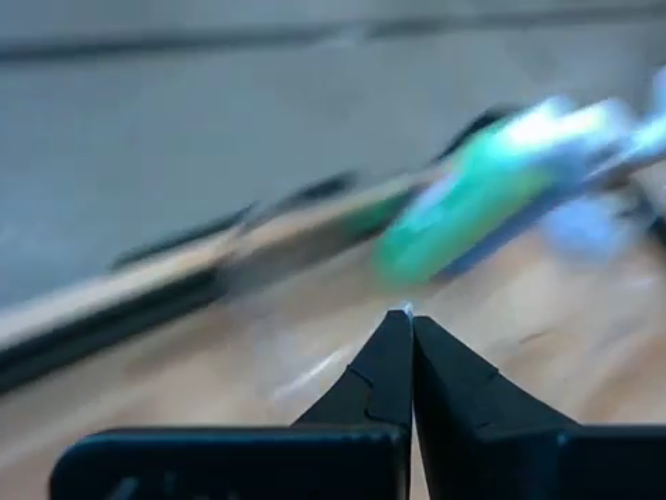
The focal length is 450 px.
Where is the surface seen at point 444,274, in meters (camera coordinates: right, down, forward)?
(0.094, 0.020, 0.372)

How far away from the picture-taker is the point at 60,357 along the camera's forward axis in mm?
235

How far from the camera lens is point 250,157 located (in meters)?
1.44

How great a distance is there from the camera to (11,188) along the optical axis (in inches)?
44.41

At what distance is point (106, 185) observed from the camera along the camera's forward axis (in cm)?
121.7

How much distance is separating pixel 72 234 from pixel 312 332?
3.386 feet

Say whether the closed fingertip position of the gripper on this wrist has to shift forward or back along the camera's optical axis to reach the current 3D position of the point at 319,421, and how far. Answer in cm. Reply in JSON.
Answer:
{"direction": "back", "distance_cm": 4.9}

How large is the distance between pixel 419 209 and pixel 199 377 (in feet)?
0.56

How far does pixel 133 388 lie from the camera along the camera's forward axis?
0.25m

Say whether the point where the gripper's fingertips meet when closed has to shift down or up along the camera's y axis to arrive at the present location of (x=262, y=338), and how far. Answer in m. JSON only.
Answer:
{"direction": "down", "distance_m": 0.036}

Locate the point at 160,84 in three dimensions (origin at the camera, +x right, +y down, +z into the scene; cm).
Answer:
(-53.6, -51.7, 144.3)

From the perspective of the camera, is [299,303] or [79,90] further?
[79,90]

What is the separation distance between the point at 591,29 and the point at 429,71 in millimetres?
1938

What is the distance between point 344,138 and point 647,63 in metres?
2.98

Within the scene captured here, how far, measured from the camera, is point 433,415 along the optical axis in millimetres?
77

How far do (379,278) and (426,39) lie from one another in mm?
2156

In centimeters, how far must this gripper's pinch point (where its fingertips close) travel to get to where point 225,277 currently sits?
19.4

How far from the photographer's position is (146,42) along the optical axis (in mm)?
1509

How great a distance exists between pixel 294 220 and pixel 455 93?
1.96 metres

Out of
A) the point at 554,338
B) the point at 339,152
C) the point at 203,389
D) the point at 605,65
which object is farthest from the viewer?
the point at 605,65

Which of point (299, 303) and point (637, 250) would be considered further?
point (637, 250)

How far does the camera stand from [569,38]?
2883mm

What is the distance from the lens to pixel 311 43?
182.4 centimetres

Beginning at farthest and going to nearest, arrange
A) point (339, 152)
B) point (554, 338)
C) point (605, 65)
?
point (605, 65)
point (339, 152)
point (554, 338)

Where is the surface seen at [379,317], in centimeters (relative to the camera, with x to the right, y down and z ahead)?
(3.4, 4.9, 32.8)

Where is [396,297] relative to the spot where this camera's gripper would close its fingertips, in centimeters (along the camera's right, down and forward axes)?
(3.0, 1.7, 23.3)

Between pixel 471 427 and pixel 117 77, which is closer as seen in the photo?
pixel 471 427
